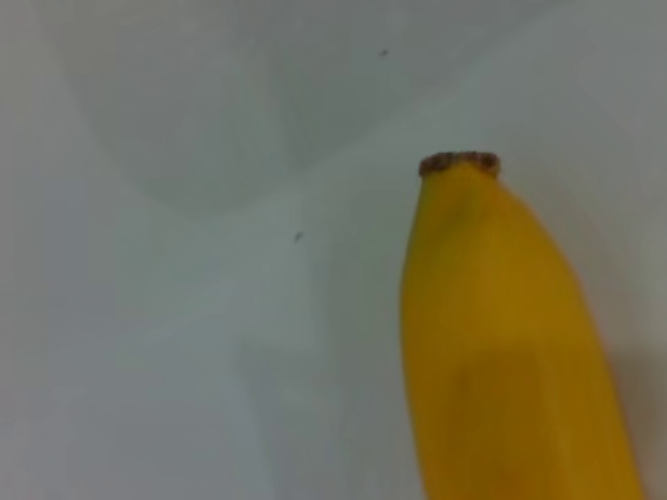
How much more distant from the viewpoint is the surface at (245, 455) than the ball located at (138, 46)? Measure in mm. I don't see any ball in this image.
Distance of the surface at (98, 228) from the lens? Measure in mm. Around 248 millimetres.
What's the camera depth reading for the surface at (218, 426)? Measure in mm. Maybe 235 millimetres.
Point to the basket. I can't spot any basket.
